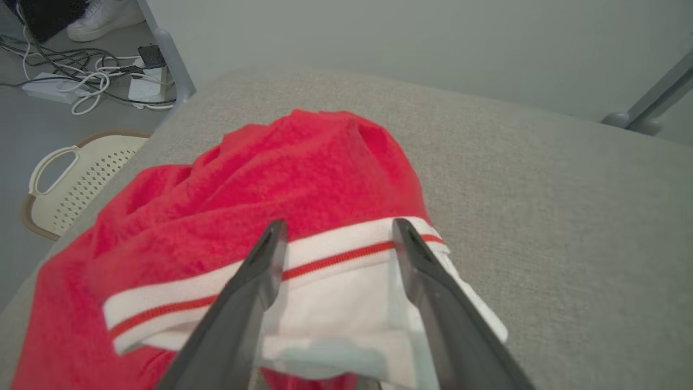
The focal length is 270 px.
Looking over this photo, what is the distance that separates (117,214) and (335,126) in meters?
0.130

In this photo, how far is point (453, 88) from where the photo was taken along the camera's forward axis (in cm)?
51.2

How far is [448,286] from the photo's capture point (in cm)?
7.2

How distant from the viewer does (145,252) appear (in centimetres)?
9.9

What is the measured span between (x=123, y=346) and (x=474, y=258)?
172 mm

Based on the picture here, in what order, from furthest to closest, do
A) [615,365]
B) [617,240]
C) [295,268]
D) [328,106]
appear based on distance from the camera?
[328,106] > [617,240] > [615,365] > [295,268]

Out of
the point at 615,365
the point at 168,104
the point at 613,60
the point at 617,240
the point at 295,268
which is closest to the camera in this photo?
the point at 295,268

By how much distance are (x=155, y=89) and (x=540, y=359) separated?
100.3 cm

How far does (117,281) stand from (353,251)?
0.084 metres

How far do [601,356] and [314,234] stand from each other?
0.548 ft

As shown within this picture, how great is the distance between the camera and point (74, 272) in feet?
0.448

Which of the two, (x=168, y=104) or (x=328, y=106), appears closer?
(x=328, y=106)

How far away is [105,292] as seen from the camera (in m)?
0.087

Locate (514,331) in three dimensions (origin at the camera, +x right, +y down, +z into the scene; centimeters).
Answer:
(9.1, 7.6, 14.1)

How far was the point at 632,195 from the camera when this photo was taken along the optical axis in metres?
0.204

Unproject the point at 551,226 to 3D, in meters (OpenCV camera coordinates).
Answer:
(0.142, 0.025, 0.182)

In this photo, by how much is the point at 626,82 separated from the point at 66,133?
1308 mm

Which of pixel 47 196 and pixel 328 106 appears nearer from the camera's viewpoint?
pixel 328 106

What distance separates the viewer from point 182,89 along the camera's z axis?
0.661m

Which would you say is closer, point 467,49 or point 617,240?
point 617,240

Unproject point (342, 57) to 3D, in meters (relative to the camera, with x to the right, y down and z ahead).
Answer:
(-0.007, -0.254, 0.511)

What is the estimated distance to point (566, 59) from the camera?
424 mm

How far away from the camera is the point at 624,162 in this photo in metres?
0.230
